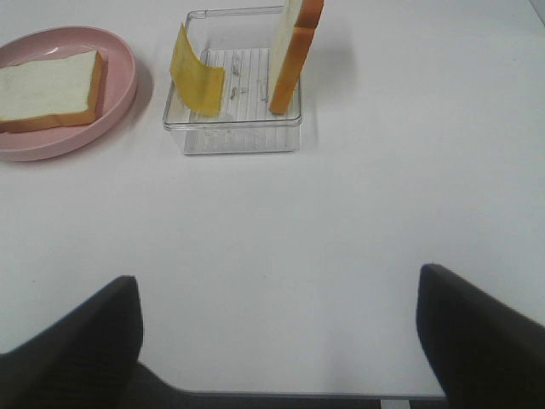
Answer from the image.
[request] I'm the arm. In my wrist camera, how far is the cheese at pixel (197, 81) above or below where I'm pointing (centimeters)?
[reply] Up: 1.4cm
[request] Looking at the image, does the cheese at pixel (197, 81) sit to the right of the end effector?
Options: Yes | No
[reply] No
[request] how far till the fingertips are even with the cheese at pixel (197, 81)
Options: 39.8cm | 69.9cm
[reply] 39.8cm
